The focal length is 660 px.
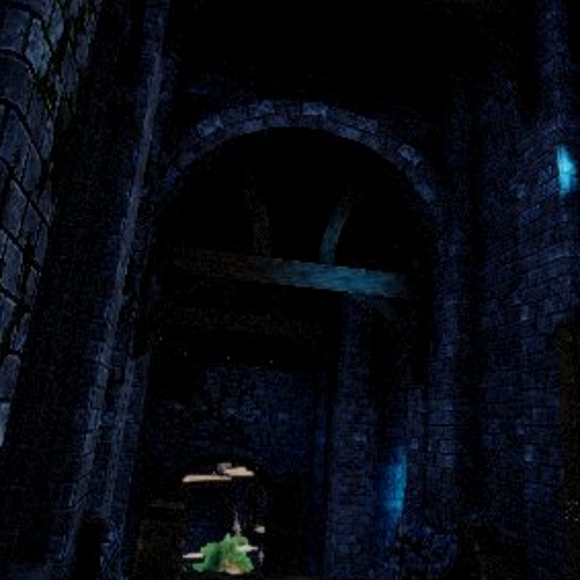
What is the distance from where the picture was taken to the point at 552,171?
7.07 metres

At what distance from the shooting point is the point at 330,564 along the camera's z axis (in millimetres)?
14983

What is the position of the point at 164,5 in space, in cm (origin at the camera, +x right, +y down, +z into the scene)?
(-129, -299, 650)

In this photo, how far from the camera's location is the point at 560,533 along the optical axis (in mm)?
6545

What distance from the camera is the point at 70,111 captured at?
303cm

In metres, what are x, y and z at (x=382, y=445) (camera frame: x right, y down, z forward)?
(2.17, 3.43, 15.77)

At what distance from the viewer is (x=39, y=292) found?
3.72 metres

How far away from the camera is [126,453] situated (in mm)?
14562

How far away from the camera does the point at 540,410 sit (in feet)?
23.1

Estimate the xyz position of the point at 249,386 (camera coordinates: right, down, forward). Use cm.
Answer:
(-107, 243, 1847)

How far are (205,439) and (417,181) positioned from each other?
10.6m

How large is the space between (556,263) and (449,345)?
293 cm

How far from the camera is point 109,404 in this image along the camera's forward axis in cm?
856

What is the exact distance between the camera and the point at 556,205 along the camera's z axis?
6.95 metres
